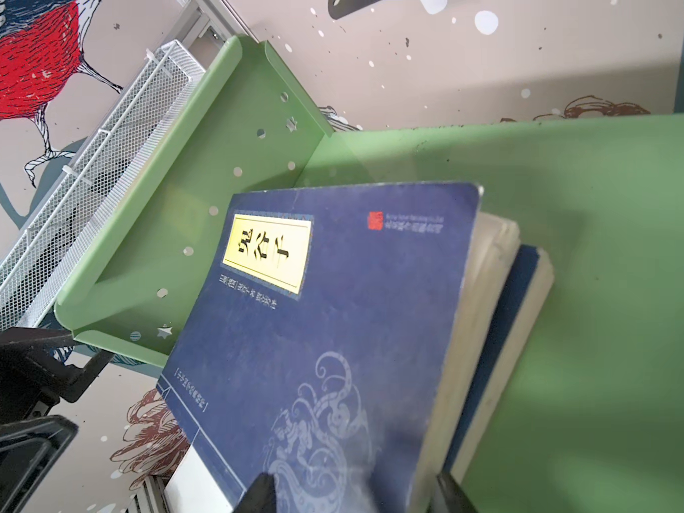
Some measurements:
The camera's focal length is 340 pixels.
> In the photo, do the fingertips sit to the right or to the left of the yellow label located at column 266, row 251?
right
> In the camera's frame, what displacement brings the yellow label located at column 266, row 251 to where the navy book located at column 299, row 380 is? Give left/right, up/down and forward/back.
right: 2.4 cm, down: 5.1 cm and back: 4.3 cm
